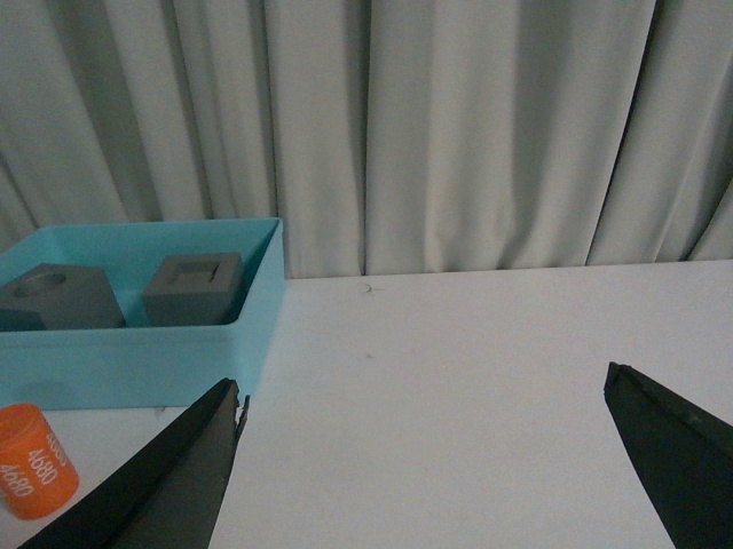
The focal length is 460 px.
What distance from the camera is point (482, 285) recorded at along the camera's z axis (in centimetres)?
63.7

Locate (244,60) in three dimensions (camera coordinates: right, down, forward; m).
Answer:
(-0.132, -0.238, 0.490)

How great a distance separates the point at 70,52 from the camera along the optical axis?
505mm

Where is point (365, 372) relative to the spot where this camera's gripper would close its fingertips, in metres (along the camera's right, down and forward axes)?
(-0.009, 0.077, 0.392)

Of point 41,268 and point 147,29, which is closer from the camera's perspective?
point 147,29

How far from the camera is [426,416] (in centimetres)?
43.7

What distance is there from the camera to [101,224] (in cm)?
59.2

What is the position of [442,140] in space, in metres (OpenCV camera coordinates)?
(0.092, -0.170, 0.552)

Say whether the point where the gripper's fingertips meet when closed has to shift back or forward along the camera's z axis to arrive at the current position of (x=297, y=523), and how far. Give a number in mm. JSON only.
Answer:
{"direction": "forward", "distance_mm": 249}

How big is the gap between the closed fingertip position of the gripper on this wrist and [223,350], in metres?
0.336

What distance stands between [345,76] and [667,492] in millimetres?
523

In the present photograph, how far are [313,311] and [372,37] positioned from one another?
32.8 cm

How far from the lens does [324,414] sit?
1.449ft

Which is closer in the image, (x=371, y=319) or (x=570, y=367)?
(x=570, y=367)

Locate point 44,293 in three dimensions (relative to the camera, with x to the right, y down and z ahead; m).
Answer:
(-0.344, 0.014, 0.481)

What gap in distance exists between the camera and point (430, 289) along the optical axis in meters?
0.628

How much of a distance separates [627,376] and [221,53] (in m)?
0.508

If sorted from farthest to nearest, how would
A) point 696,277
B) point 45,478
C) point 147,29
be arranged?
1. point 696,277
2. point 147,29
3. point 45,478

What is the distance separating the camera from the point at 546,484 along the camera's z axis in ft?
1.221

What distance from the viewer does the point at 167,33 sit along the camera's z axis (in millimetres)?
485

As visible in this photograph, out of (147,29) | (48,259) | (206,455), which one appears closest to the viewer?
(206,455)

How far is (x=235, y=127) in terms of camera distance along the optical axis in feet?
1.718

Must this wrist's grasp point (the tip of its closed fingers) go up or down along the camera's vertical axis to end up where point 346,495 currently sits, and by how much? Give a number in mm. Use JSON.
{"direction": "down", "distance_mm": 153}

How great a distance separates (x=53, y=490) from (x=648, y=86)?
2.320 feet

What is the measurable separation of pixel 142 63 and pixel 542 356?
0.542 m

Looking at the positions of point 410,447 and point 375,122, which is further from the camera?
point 375,122
